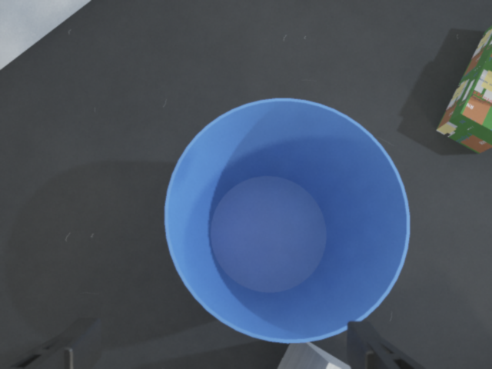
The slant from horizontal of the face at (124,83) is 0°.
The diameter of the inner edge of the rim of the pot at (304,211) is 0.118m.
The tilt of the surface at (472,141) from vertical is 0°.
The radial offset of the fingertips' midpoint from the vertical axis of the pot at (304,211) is 0.062m.
